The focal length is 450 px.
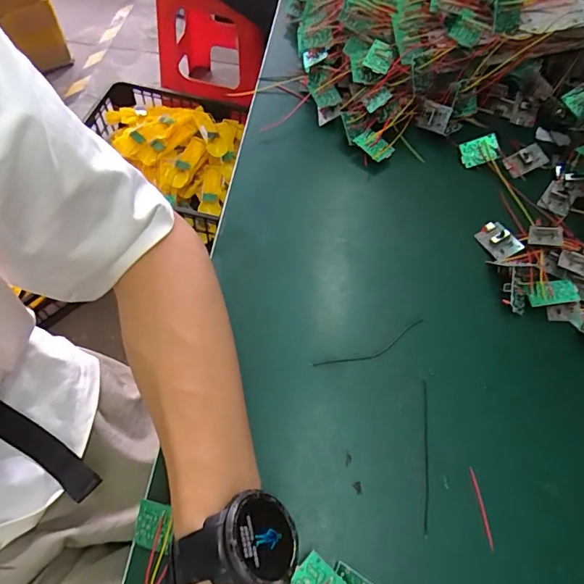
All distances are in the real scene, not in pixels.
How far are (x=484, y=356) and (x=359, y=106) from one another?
0.928ft

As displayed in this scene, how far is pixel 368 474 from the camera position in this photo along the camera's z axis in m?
0.30

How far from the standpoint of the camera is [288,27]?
58.0cm

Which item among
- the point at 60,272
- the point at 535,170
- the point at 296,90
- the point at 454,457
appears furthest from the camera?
the point at 296,90

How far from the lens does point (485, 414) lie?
335mm

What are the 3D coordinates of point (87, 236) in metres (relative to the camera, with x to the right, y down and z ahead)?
(-0.125, -0.034, 0.272)

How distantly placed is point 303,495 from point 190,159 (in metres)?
1.02

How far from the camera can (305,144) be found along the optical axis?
1.533 feet

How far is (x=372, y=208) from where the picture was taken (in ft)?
1.38

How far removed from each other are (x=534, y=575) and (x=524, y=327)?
0.18 meters

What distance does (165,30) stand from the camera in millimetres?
1335

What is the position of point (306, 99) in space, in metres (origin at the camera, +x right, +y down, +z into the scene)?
(0.016, -0.211, 0.490)

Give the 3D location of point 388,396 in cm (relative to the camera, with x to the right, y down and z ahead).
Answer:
(7.1, 7.8, 33.1)

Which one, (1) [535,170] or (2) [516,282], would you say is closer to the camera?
(2) [516,282]

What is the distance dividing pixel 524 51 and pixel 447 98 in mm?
90

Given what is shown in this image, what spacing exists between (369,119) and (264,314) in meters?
0.25

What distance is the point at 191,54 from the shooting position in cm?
178.4

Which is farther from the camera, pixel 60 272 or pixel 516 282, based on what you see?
pixel 516 282

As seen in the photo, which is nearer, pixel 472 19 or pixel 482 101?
pixel 472 19

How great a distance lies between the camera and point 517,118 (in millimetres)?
505

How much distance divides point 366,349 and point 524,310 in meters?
0.14

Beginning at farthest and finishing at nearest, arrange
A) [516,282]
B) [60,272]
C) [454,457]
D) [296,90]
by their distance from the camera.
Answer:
[296,90] → [516,282] → [454,457] → [60,272]

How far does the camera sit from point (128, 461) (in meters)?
0.41
